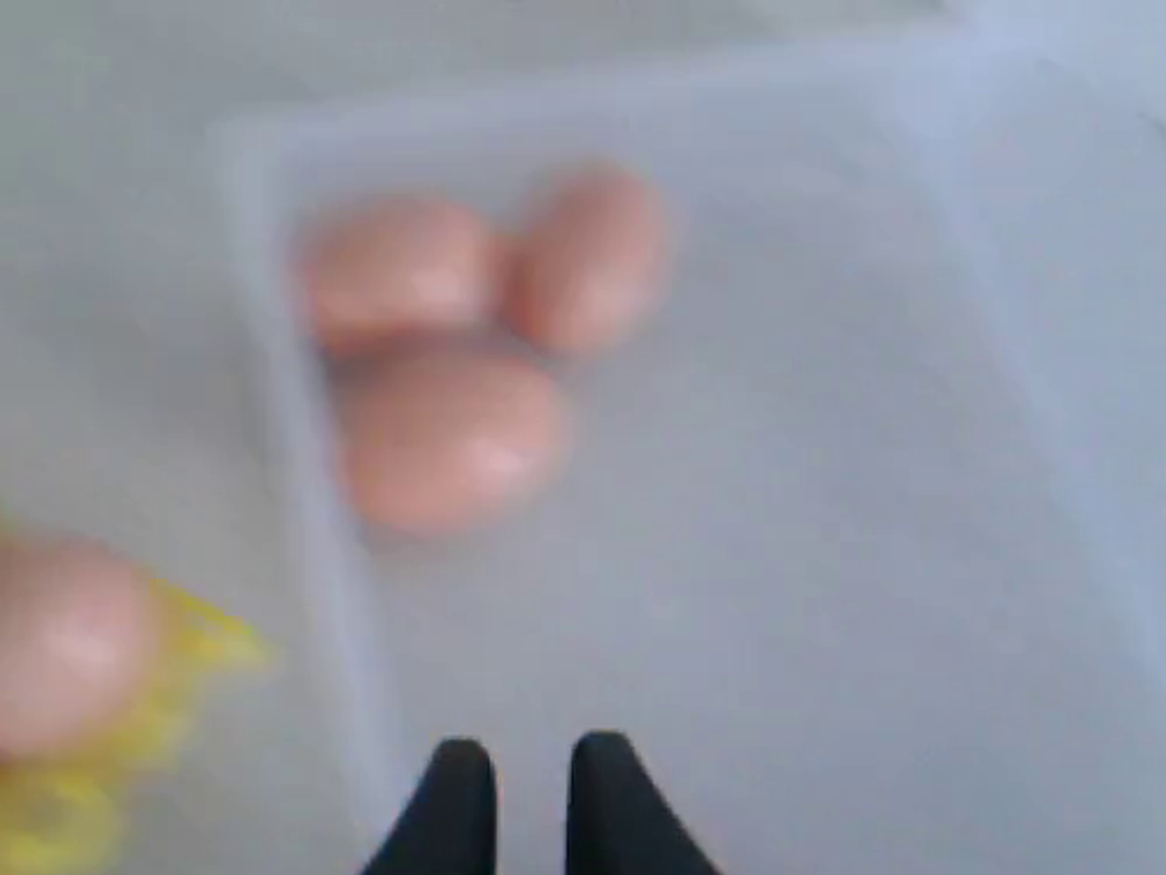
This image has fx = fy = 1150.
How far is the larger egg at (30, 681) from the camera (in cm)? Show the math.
Real size ≈ 4.0 cm
Opposite edges: (25, 543), (33, 760)
Size in pixels = sqrt((33 - 25)^2 + (760 - 543)^2) = 217 px
Distance = focal length * real size / size in pixels = 1150 * 4.0 / 217 = 21.2 cm
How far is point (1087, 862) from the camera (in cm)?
30.7
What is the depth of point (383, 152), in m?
0.29
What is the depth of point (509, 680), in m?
0.29
